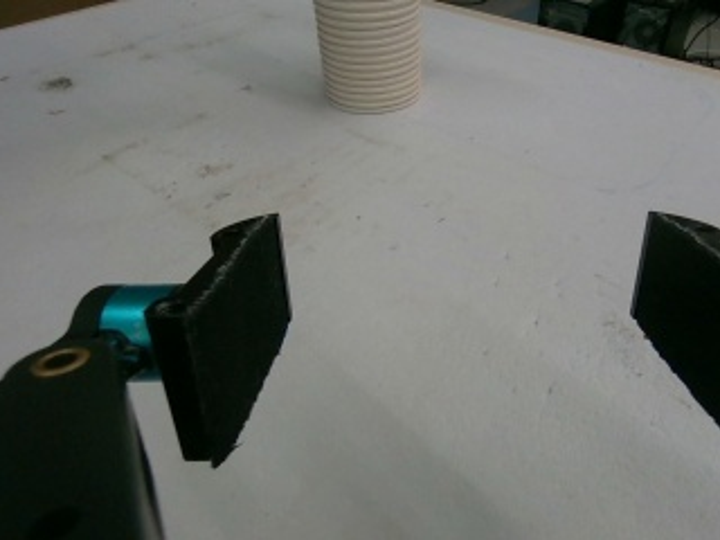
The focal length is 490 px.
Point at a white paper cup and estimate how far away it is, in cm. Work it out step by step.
Pixel: (367, 28)
Edges: (322, 56), (419, 56)
Span in pixels = 419 − 322 = 97 px
Actual span ≈ 6.6 cm
Distance = focal length × actual span / span in pixels = 490 × 6.6 / 97 = 33.3 cm
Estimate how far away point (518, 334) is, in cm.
20.6
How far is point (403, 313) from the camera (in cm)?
21.5
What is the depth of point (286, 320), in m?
0.124
